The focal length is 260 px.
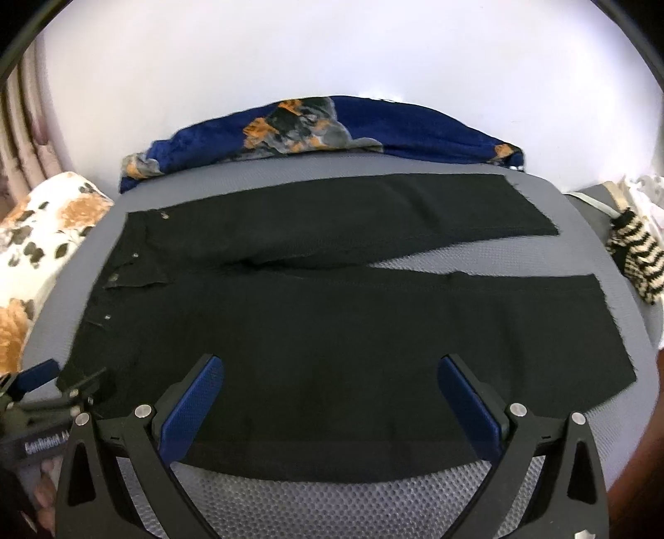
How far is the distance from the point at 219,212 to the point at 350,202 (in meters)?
0.202

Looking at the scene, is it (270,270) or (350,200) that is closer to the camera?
(270,270)

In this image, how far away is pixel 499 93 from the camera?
0.388 m

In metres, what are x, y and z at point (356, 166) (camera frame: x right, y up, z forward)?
(0.046, 0.220, 0.452)

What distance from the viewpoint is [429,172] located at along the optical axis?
0.437m

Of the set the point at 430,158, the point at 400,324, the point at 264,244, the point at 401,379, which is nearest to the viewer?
the point at 401,379

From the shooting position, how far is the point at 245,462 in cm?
15.3

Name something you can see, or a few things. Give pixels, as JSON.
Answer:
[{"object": "grey mesh mattress", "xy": [332, 498]}]

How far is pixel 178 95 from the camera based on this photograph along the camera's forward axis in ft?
1.432

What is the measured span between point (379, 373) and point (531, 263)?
0.273 m

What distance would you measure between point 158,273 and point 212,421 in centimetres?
20.2

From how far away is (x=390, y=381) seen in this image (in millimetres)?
195

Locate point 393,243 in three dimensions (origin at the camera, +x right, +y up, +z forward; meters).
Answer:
(0.074, 0.047, 0.301)

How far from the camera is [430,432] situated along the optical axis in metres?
0.164

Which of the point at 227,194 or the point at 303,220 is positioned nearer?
the point at 303,220

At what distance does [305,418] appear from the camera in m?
0.178

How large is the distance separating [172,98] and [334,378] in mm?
739

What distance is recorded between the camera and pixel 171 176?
50.9 cm
